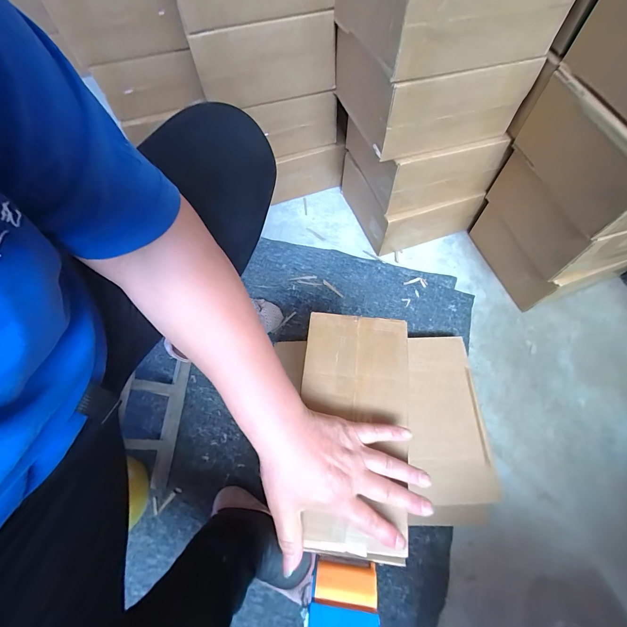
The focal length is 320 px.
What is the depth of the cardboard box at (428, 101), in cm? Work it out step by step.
Endpoints: (335, 49), (537, 76)
True span: about 36.1 cm
Span in pixels = sqrt((537 - 335)^2 + (76 - 49)^2) = 204 px
Depth = focal length * true span / span in pixels = 320 * 36.1 / 204 = 56.6 cm
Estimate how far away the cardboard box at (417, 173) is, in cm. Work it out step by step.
Endpoints: (346, 149), (500, 166)
True span: about 32.6 cm
Span in pixels = sqrt((500 - 346)^2 + (166 - 149)^2) = 155 px
Depth = focal length * true span / span in pixels = 320 * 32.6 / 155 = 67.3 cm
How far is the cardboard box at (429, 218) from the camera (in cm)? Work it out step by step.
Endpoints: (342, 168), (478, 210)
True span: about 35.3 cm
Span in pixels = sqrt((478 - 342)^2 + (210 - 168)^2) = 142 px
Depth = focal length * true span / span in pixels = 320 * 35.3 / 142 = 79.5 cm
